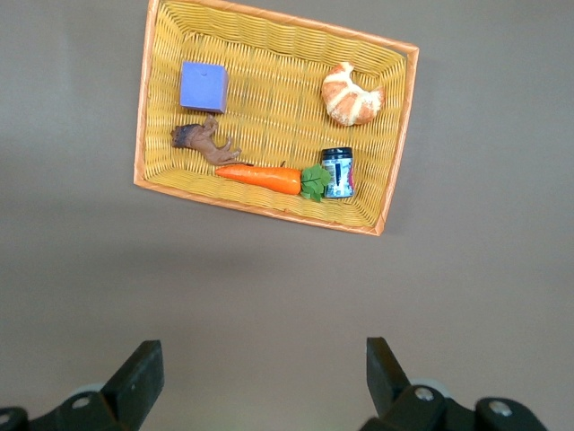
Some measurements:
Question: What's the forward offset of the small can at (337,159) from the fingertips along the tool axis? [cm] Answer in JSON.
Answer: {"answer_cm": 39.1}

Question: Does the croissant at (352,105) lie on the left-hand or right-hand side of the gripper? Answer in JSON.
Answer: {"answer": "right"}

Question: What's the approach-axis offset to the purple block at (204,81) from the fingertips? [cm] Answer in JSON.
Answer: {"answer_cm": 37.2}

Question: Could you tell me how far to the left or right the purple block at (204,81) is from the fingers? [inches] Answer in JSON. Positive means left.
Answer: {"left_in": 4.3}

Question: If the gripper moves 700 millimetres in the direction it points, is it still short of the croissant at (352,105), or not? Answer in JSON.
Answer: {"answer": false}

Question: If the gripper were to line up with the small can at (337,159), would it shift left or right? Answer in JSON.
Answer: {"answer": "right"}

